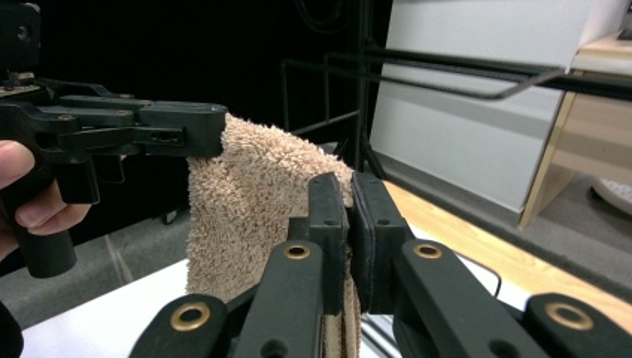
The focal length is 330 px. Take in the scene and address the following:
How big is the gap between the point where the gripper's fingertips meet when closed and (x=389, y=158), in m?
1.756

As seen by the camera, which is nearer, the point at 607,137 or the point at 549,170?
the point at 607,137

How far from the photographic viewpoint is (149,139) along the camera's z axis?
15.7 centimetres

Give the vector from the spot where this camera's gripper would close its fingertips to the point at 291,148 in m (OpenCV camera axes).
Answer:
(-0.019, -0.020, 0.027)

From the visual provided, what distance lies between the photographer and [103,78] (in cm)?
103.5

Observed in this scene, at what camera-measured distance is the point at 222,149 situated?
170mm

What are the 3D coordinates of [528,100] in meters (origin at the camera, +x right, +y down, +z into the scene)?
(0.789, -0.289, 1.192)

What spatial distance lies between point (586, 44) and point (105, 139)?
4.650ft

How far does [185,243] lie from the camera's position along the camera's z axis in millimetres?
1422

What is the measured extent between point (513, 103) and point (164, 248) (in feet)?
5.052

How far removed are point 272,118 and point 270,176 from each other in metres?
1.396

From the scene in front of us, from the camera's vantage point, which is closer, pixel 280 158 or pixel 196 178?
pixel 280 158

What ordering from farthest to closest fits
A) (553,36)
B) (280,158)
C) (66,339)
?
1. (553,36)
2. (66,339)
3. (280,158)

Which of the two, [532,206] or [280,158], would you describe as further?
[532,206]

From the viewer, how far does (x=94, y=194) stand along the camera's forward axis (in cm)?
16.4

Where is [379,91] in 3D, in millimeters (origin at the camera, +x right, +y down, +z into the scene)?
(339, -461, 1715)

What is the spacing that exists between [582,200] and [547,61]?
0.828m

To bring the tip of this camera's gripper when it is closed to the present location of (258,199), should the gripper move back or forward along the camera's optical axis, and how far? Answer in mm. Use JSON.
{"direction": "forward", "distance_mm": 47}

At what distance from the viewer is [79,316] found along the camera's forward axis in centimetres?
37.1

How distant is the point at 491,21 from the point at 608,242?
99.6cm

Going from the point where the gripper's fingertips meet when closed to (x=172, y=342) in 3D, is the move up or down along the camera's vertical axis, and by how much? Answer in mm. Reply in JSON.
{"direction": "down", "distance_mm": 18}

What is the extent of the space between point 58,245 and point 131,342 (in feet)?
0.684

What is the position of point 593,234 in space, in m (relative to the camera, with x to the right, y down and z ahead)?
(1.158, 0.234, 1.336)

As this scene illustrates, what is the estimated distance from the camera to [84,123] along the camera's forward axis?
148 millimetres

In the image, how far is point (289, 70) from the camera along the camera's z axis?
4.717ft

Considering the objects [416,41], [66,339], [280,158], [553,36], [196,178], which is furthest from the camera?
[416,41]

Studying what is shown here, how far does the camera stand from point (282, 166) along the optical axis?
0.135 meters
